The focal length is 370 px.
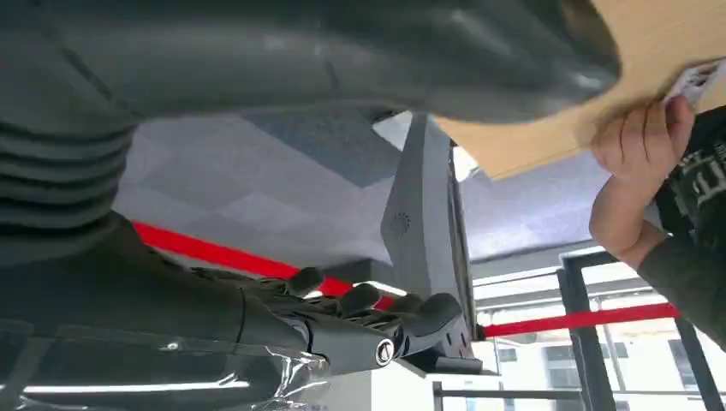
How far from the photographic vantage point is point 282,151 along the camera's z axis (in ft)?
5.968

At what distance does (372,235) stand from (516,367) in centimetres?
162.2

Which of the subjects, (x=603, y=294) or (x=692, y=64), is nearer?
(x=692, y=64)

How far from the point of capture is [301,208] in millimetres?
2362

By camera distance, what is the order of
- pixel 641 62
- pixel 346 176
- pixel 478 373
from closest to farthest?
pixel 641 62 → pixel 478 373 → pixel 346 176

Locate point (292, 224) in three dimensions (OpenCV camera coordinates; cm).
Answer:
(-49.4, 11.6, 257.2)

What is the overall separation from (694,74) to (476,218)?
214.4 centimetres

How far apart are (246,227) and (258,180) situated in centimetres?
67.3

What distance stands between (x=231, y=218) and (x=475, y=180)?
5.239ft

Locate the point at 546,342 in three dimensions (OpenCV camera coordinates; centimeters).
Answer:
(146.7, 107.6, 295.0)

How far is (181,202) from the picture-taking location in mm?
2296

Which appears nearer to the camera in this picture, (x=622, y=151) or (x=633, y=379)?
(x=622, y=151)

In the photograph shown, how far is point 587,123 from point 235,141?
1.578m

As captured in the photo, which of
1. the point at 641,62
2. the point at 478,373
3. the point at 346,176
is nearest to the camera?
the point at 641,62

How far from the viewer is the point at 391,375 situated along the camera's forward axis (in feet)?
9.159

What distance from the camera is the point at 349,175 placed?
2012mm

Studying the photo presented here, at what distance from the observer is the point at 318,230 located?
8.747 ft

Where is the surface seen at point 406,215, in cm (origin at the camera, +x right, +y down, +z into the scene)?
(15.3, 2.6, 133.7)

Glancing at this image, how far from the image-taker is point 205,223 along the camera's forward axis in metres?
2.583

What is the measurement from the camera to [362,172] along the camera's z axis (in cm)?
197.5

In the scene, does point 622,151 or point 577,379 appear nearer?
point 622,151

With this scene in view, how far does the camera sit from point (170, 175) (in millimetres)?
2018

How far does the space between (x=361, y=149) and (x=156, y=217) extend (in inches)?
62.25
